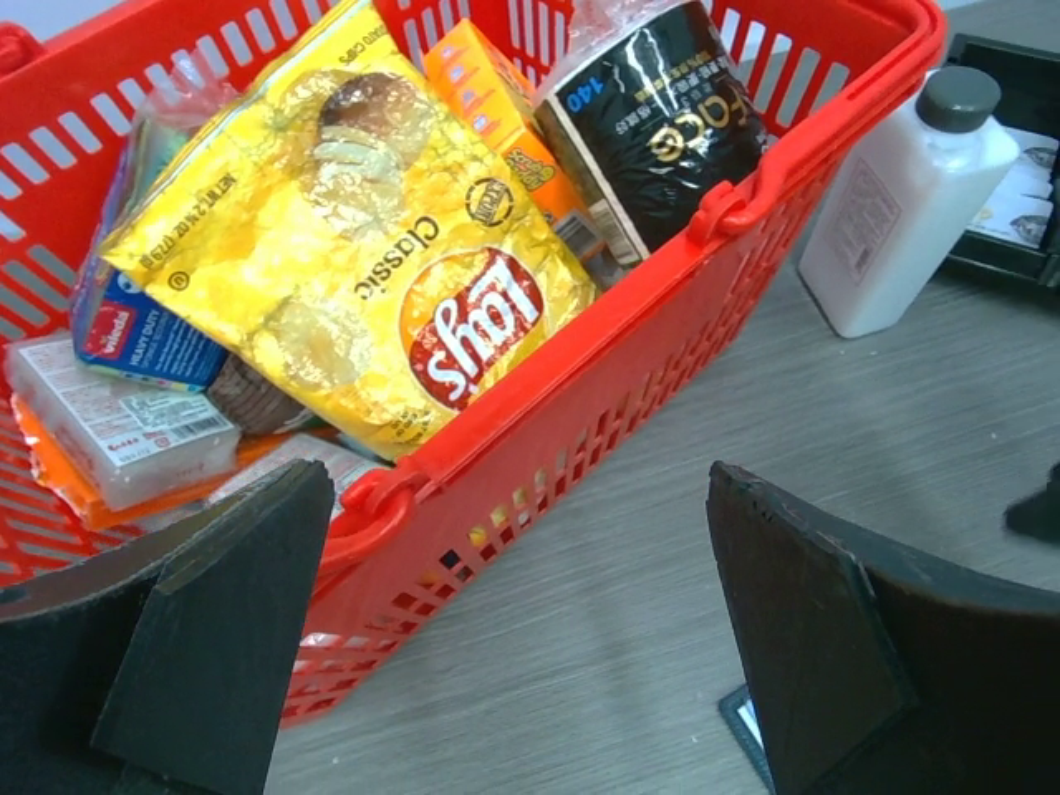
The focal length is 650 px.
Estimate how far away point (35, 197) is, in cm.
33.9
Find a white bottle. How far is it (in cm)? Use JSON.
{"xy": [903, 207], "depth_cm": 36.0}
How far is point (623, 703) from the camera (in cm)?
36.9
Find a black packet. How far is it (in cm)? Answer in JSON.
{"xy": [663, 116], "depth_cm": 30.3}
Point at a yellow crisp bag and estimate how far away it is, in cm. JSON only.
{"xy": [356, 232], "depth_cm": 32.1}
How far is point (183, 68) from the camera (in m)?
0.321
